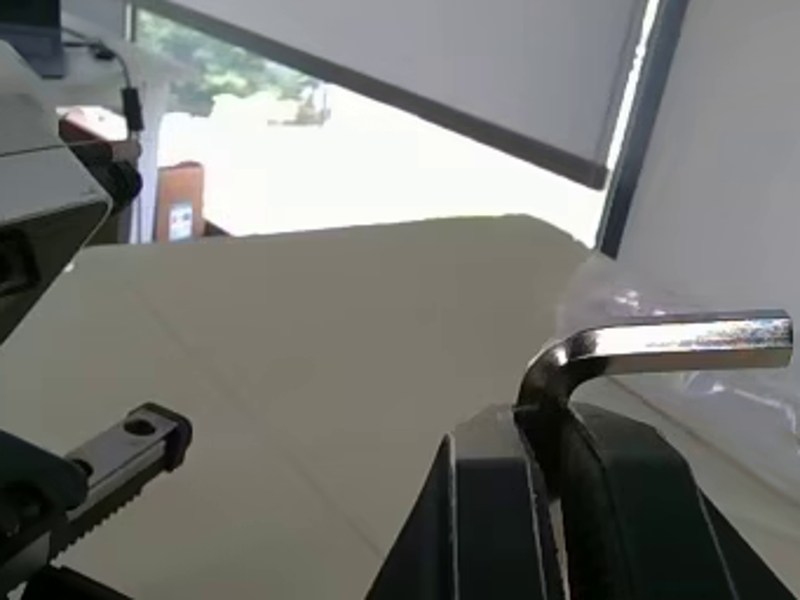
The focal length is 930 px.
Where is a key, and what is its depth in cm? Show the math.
Pixel: (653, 350)
Endpoints: (526, 373), (792, 328)
Size in the image = √((792 − 526)² + (373 − 328)²) = 270 px
Physical size ≈ 2.6 cm
Distance from the camera = focal length × physical size / size in the image = 930 × 2.6 / 270 = 9.0 cm
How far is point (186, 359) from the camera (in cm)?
52.4
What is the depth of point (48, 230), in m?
0.118
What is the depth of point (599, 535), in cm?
7.1
